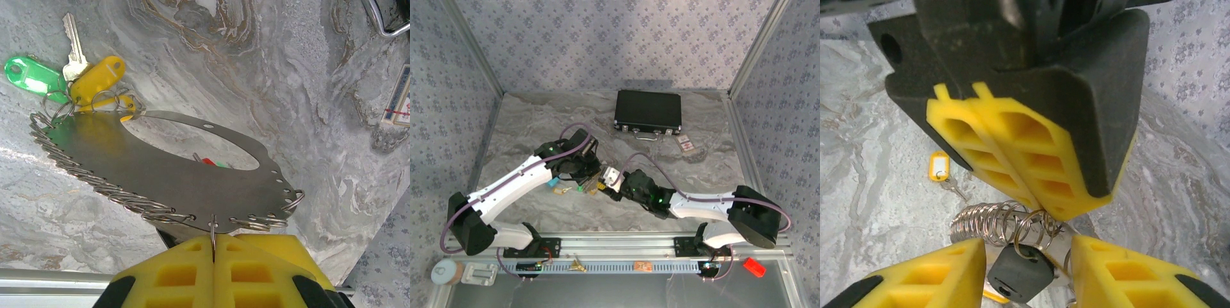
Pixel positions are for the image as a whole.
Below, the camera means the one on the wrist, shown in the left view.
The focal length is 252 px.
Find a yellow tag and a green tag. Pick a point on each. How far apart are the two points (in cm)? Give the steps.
Yellow tag: at (95, 74), depth ≈ 19.1 cm
Green tag: at (29, 74), depth ≈ 17.6 cm
Gap in the image plane ≈ 4.1 cm
Depth gap = 19.1 − 17.6 = 1.5 cm
Total distance = √(gap in the image plane² + depth gap²) = √(4.1² + 1.5²) = 4.4 cm
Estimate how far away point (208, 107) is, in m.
0.254
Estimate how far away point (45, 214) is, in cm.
22.0
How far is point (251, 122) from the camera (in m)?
0.285
